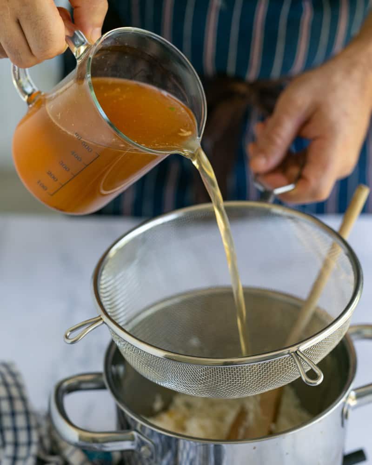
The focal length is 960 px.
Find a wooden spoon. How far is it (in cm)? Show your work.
Location: (299, 327)
Edge pixels: (247, 437), (366, 186)
Size in pixels = √((366 - 247)² + (437 - 186)²) = 278 px
Physical size ≈ 23.8 cm
Distance = focal length · physical size / size in pixels = 960 · 23.8 / 278 = 82.2 cm
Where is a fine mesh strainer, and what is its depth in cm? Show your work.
Location: (200, 308)
Edge pixels: (67, 332), (360, 288)
Size in pixels = √((360 - 67)² + (332 - 288)²) = 296 px
Physical size ≈ 26.7 cm
Distance = focal length · physical size / size in pixels = 960 · 26.7 / 296 = 86.6 cm
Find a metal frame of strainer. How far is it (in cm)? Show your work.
Location: (234, 361)
Edge pixels: (96, 302), (355, 307)
Size in pixels = √((355 - 96)² + (307 - 302)²) = 259 px
Physical size ≈ 18.8 cm
Distance = focal length · physical size / size in pixels = 960 · 18.8 / 259 = 69.7 cm
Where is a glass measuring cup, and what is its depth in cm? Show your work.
Location: (82, 123)
Edge pixels: (31, 192), (169, 44)
Size in pixels = √((169 - 31)² + (192 - 44)²) = 202 px
Physical size ≈ 15.8 cm
Distance = focal length · physical size / size in pixels = 960 · 15.8 / 202 = 75.1 cm
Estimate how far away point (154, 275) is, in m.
0.950
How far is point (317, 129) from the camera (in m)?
0.971
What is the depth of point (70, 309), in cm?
100.7
